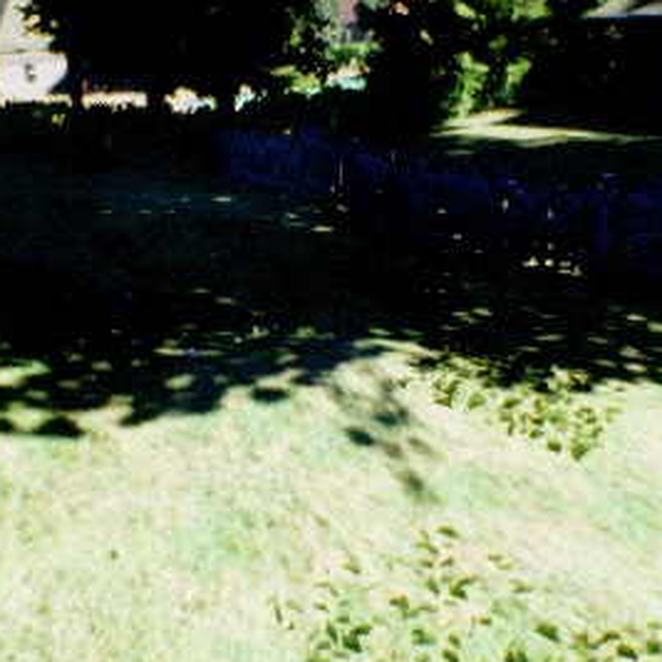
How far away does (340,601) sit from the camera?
3802 millimetres

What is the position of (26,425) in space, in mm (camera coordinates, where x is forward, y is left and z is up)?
(5040, 2008, -613)

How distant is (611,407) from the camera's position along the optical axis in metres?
6.14

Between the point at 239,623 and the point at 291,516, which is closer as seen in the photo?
the point at 239,623

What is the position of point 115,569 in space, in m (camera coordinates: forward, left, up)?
(3.86, 1.07, -1.16)

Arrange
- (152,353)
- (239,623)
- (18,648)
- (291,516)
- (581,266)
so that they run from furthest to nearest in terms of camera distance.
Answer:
(581,266), (152,353), (291,516), (239,623), (18,648)

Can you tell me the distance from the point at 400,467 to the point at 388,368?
1442 millimetres

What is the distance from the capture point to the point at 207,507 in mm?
4371

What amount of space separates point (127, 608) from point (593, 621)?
2.21m

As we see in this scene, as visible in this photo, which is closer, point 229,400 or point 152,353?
point 229,400

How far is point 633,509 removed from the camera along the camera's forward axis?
4970 mm

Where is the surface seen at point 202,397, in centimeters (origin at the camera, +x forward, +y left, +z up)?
(559, 94, -47)

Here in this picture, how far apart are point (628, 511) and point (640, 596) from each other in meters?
0.80

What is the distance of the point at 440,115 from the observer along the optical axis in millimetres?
30282

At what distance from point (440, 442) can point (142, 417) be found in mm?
1999

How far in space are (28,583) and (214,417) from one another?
1.85 metres

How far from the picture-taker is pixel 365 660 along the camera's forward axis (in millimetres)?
3572

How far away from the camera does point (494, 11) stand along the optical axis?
105 ft

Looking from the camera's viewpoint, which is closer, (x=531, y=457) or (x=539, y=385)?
(x=531, y=457)

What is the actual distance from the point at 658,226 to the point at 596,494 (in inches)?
201

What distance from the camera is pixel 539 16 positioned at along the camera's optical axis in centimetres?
3613

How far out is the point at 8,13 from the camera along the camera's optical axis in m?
56.2

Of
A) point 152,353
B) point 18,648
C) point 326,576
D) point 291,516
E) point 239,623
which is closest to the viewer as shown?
point 18,648
